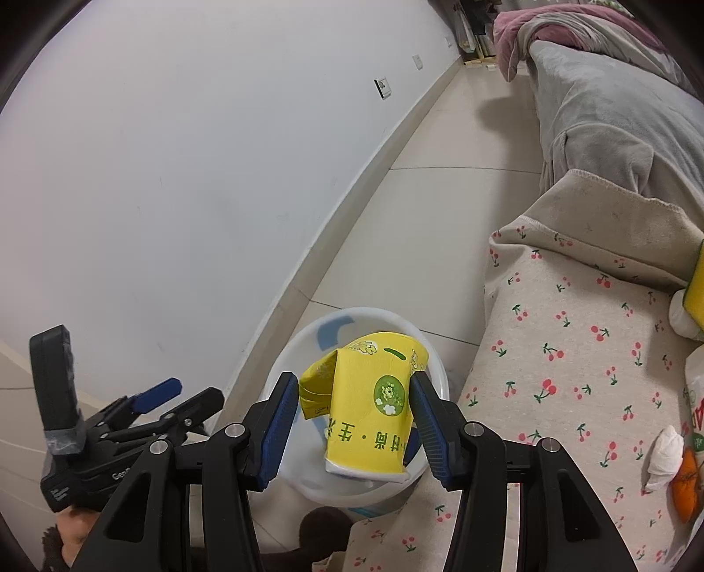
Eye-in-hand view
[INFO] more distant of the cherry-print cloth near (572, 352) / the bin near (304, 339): bin
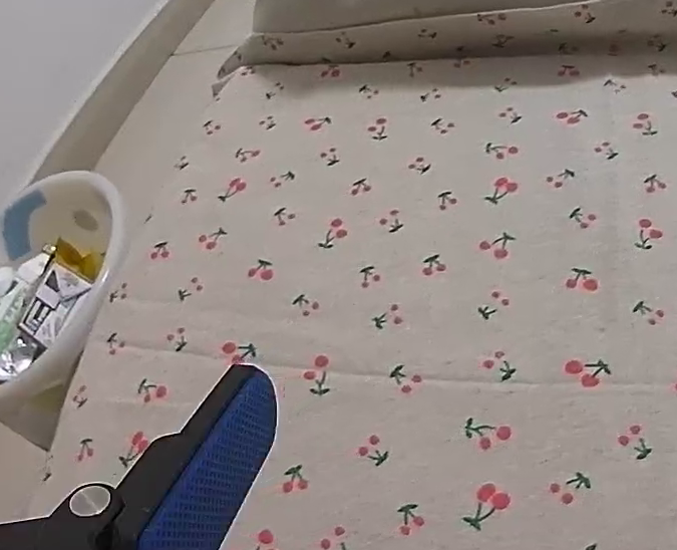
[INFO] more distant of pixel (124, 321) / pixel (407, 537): pixel (124, 321)
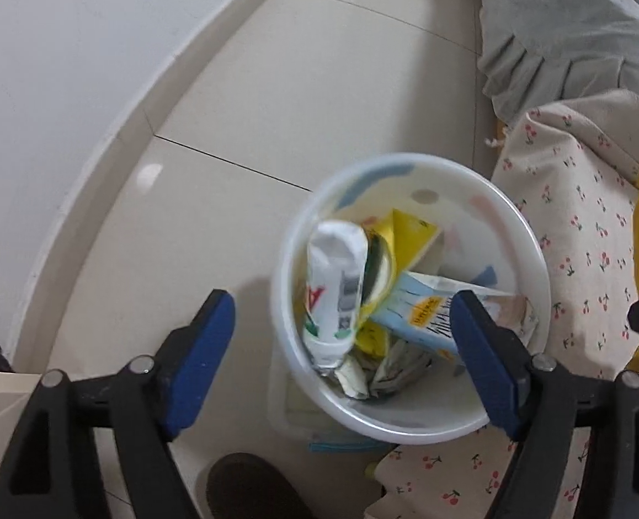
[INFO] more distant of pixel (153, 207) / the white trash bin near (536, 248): pixel (153, 207)
